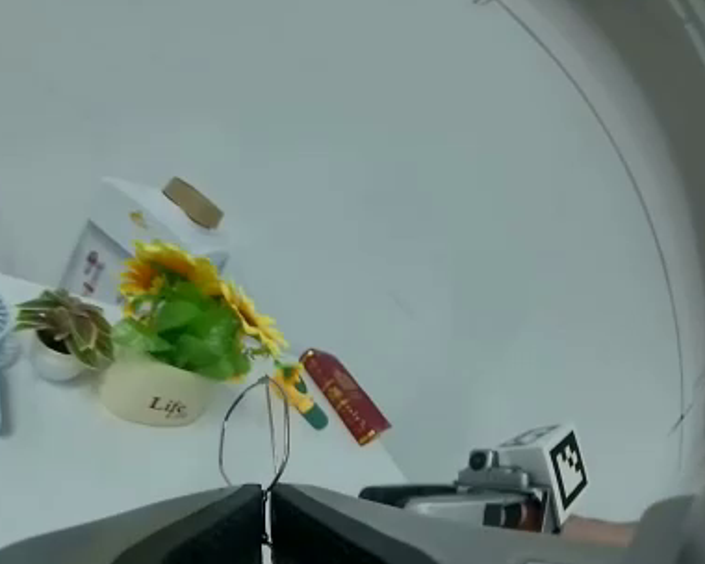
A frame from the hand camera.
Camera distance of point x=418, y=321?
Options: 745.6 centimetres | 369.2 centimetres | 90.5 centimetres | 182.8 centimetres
90.5 centimetres
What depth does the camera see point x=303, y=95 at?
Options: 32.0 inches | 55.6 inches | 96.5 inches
32.0 inches
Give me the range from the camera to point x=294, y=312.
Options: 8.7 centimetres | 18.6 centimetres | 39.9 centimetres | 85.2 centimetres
85.2 centimetres
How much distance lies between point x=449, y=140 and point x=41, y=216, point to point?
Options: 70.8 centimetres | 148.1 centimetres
148.1 centimetres
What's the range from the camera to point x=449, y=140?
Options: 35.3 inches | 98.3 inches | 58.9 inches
35.3 inches
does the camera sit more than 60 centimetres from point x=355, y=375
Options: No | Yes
Yes
